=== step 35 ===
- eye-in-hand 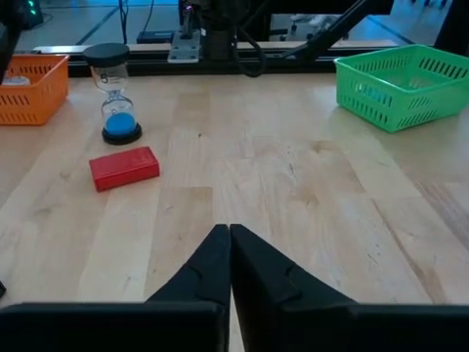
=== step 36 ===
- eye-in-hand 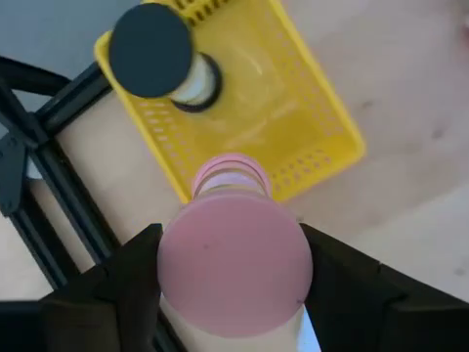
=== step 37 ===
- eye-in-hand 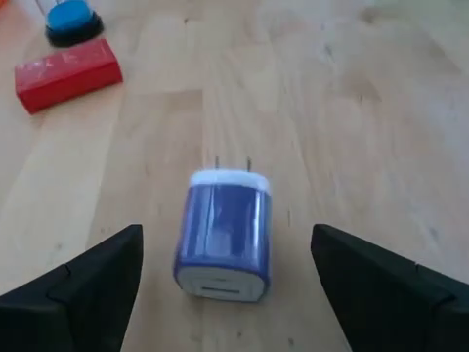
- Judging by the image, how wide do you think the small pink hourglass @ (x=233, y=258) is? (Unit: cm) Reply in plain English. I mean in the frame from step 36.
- In reality, the small pink hourglass @ (x=233, y=258) is 4 cm wide.
